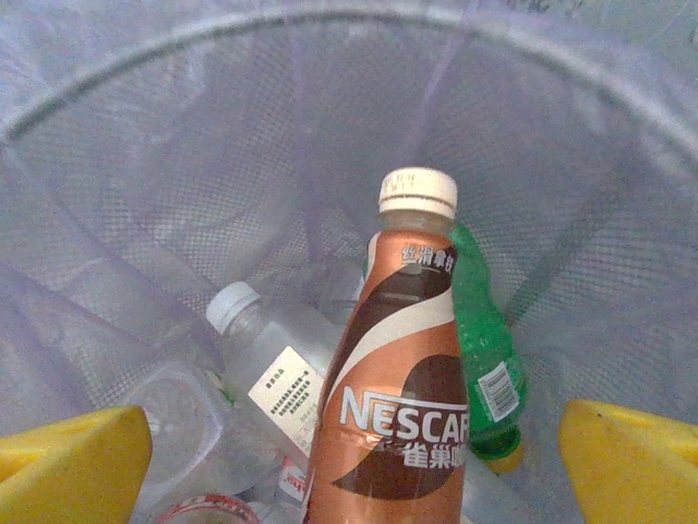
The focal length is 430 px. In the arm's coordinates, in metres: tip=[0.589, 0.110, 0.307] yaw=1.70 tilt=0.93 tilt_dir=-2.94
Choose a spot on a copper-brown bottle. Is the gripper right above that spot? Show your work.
Copper-brown bottle: pixel (390, 433)
Where the gripper would land: (370, 443)
Error right in the image ≈ 0.006 m
Error up in the image ≈ 0.002 m
Image right, in the arm's axes = (cos(yaw), sin(yaw)) = (cos(1.70), sin(1.70)) = (-0.129, 0.992)
Image up, in the arm's axes = (-sin(yaw), cos(yaw)) = (-0.992, -0.129)
Move = error right × image right + error up × image up = 0.006 × (-0.129, 0.992) + 0.002 × (-0.992, -0.129) = (-0.003, 0.006) m
New position = tip + move = (0.589, 0.110) + (-0.003, 0.006) = (0.586, 0.116) m
Distance to move = √((-0.003)² + 0.006²) = 0.007 m
Lined up (within 0.02 m)? 0.007 < 0.02, so yes
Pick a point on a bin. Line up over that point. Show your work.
Bin: pixel (197, 146)
Where the gripper would land: (370, 443)
Error right in the image ≈ -0.077 m
Error up in the image ≈ 0.133 m
Image right, in the arm's axes = (cos(yaw), sin(yaw)) = (cos(1.70), sin(1.70)) = (-0.129, 0.992)
Image up, in the arm's axes = (-sin(yaw), cos(yaw)) = (-0.992, -0.129)
Move = error right × image right + error up × image up = -0.077 × (-0.129, 0.992) + 0.133 × (-0.992, -0.129) = (-0.122, -0.094) m
New position = tip + move = (0.589, 0.110) + (-0.122, -0.094) = (0.467, 0.016) m
Distance to move = √((-0.122)² + (-0.094)²) = 0.154 m
Lined up before the move (within 0.02 m)? 0.154 ≥ 0.02, so no
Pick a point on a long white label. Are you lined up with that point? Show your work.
Long white label: pixel (287, 392)
Where the gripper would land: (370, 443)
Error right in the image ≈ -0.044 m
Error up in the image ≈ 0.029 m
Image right, in the arm's axes = (cos(yaw), sin(yaw)) = (cos(1.70), sin(1.70)) = (-0.129, 0.992)
Image up, in the arm's axes = (-sin(yaw), cos(yaw)) = (-0.992, -0.129)
Move = error right × image right + error up × image up = -0.044 × (-0.129, 0.992) + 0.029 × (-0.992, -0.129) = (-0.023, -0.047) m
New position = tip + move = (0.589, 0.110) + (-0.023, -0.047) = (0.566, 0.063) m
Distance to move = √((-0.023)² + (-0.047)²) = 0.052 m
Lined up (within 0.02 m)? 0.052 ≥ 0.02, so no
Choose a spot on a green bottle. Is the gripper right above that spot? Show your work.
Green bottle: pixel (495, 376)
Where the gripper would land: (370, 443)
Error right in the image ≈ 0.059 m
Error up in the image ≈ 0.036 m
Image right, in the arm's axes = (cos(yaw), sin(yaw)) = (cos(1.70), sin(1.70)) = (-0.129, 0.992)
Image up, in the arm's axes = (-sin(yaw), cos(yaw)) = (-0.992, -0.129)
Move = error right × image right + error up × image up = 0.059 × (-0.129, 0.992) + 0.036 × (-0.992, -0.129) = (-0.043, 0.054) m
New position = tip + move = (0.589, 0.110) + (-0.043, 0.054) = (0.546, 0.164) m
Distance to move = √((-0.043)² + 0.054²) = 0.069 m
Lined up (within 0.02 m)? 0.069 ≥ 0.02, so no
